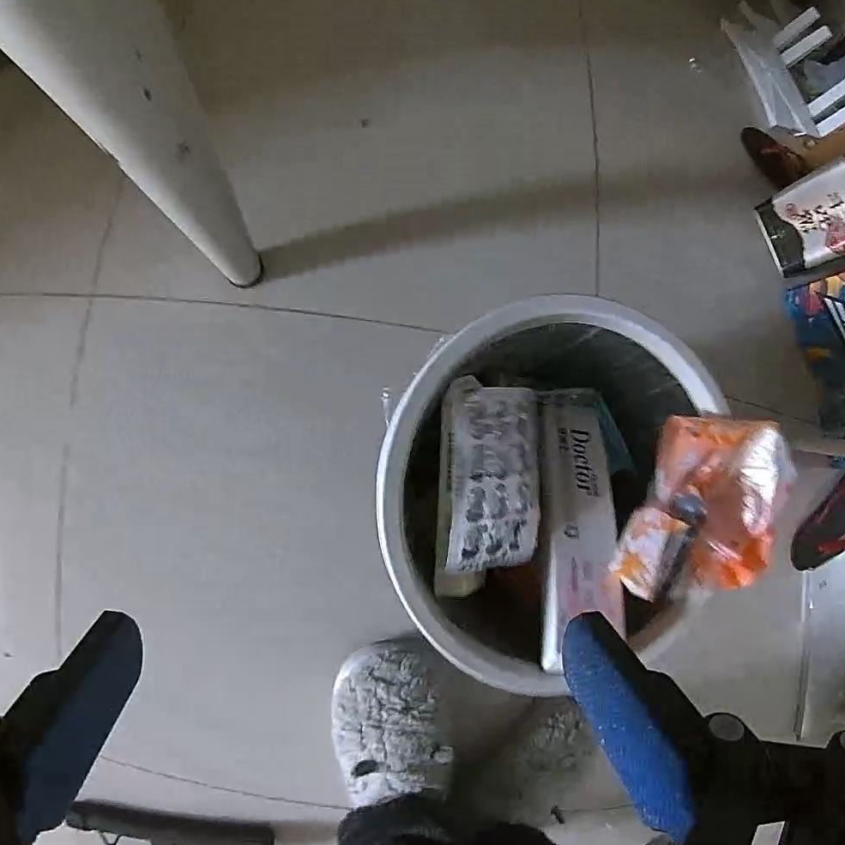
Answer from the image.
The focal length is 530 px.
how long the patterned grey-white pack at 490,482 in real life
(A) 11.3 centimetres
(B) 5.4 centimetres
Answer: A
Which lies at the greater depth: the round white trash bin at 398,533 or the white table leg at 208,224?
(A) the round white trash bin
(B) the white table leg
Answer: B
